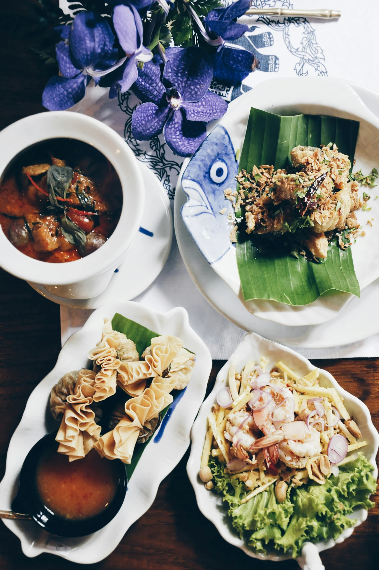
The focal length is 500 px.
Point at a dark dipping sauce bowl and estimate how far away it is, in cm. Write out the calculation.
Pixel: (46, 512)
Edge pixels: (20, 480), (116, 513)
Span in pixels = sqrt((116 - 20)^2 + (513 - 480)^2) = 102 px
True span: about 8.2 cm
Distance = focal length * true span / span in pixels = 500 * 8.2 / 102 = 40.2 cm
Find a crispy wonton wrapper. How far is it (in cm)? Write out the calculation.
Pixel: (79, 419)
Edge pixels: (72, 460), (87, 370)
Span in pixels = sqrt((87 - 72)^2 + (460 - 370)^2) = 91 px
True span: about 7.3 cm
Distance = focal length * true span / span in pixels = 500 * 7.3 / 91 = 40.1 cm
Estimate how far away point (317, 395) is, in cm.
43.5
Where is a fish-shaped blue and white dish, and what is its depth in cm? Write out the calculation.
Pixel: (210, 194)
Edge pixels: (208, 260), (218, 125)
Span in pixels = sqrt((218 - 208)^2 + (260 - 125)^2) = 135 px
True span: about 10.9 cm
Distance = focal length * true span / span in pixels = 500 * 10.9 / 135 = 40.4 cm
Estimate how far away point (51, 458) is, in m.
0.42
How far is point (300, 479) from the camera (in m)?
0.42
